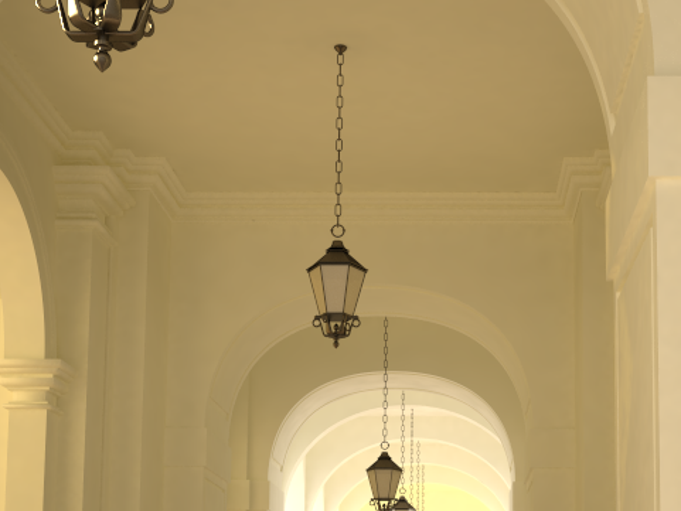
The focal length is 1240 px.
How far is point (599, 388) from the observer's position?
12364 millimetres

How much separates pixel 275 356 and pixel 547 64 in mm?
8515

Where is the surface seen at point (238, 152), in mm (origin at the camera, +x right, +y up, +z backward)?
(-1012, 1001, -13126)

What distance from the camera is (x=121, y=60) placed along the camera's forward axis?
11.3 metres

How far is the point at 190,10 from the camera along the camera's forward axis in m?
10.4

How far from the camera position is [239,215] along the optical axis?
1426cm

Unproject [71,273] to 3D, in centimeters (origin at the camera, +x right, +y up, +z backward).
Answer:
(-258, -21, -1242)

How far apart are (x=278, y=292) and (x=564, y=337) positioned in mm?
3201

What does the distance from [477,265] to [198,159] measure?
3.19m

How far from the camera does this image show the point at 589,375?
1242cm

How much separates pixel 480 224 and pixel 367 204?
1272 mm

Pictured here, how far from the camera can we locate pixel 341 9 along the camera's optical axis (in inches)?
405

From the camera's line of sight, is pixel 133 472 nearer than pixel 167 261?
Yes

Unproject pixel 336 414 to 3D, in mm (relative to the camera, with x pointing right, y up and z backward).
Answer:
(-97, -2963, -23438)

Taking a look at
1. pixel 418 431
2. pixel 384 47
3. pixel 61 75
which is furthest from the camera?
pixel 418 431

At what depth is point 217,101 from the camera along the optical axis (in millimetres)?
11990

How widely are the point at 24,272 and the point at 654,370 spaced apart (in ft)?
26.0

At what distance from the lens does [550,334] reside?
13.6m

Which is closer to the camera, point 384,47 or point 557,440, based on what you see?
point 384,47

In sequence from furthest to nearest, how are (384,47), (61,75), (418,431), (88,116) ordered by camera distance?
(418,431) → (88,116) → (61,75) → (384,47)

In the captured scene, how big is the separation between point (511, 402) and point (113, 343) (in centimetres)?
701

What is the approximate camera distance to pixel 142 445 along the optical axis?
12676mm

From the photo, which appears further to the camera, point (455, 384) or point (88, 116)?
point (455, 384)
